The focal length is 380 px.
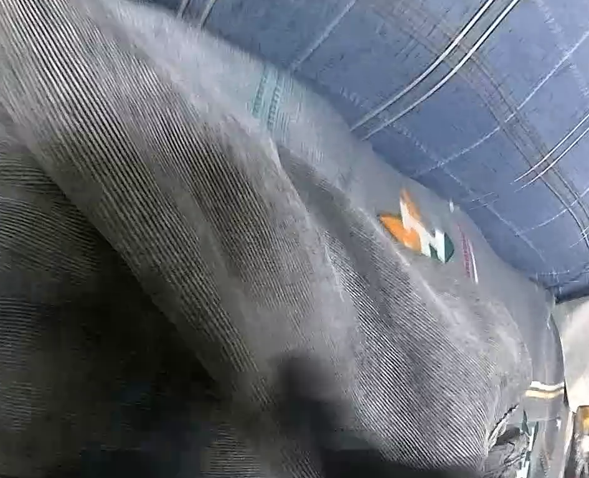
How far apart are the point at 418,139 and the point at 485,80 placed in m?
0.075

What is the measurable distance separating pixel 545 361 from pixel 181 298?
1.670 ft

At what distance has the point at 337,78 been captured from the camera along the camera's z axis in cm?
23.6

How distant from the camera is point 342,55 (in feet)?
0.715

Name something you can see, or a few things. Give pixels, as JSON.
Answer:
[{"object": "pants", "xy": [91, 241]}]

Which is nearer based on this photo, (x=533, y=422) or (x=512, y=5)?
(x=512, y=5)

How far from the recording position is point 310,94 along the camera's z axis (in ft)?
0.800

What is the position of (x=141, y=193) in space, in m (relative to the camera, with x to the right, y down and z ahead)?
(-0.035, -0.011, 0.084)

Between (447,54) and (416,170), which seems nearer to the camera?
(447,54)

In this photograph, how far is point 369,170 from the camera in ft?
0.878

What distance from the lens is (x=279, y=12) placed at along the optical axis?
19.0 centimetres

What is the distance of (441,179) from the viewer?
1.061ft

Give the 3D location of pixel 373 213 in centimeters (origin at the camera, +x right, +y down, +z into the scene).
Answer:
(5.1, -1.6, 24.2)

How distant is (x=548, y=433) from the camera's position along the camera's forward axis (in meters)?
0.380

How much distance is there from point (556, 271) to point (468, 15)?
0.408 m

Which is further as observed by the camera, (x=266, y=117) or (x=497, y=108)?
(x=497, y=108)

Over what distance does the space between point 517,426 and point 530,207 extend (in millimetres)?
220

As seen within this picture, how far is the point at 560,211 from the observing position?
0.339 m
